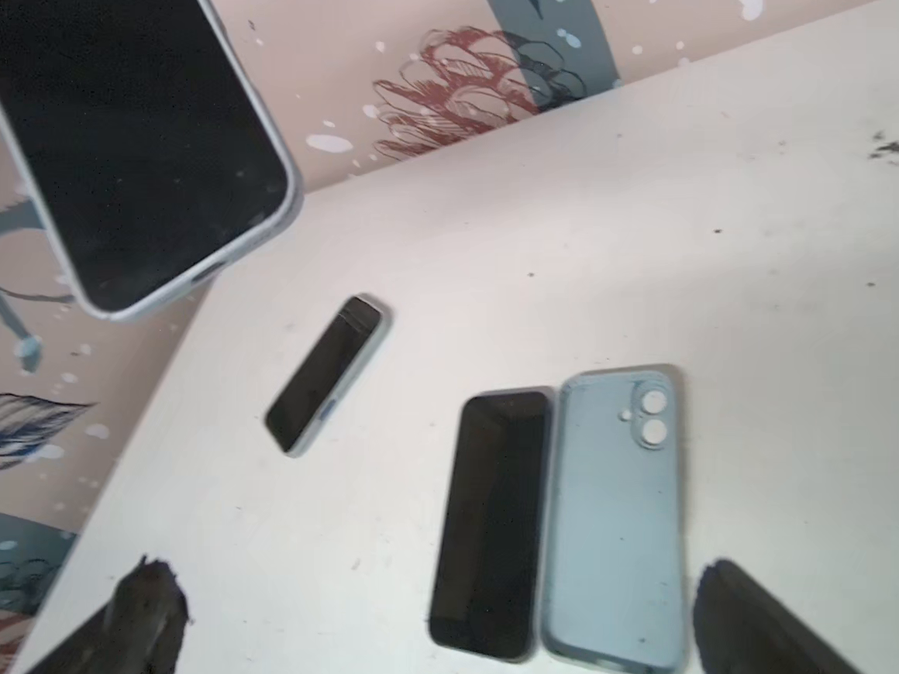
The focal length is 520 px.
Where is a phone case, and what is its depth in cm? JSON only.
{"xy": [612, 623], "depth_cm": 27.0}
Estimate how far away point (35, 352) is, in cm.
65.0
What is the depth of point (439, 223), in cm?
53.8
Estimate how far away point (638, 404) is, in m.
0.323
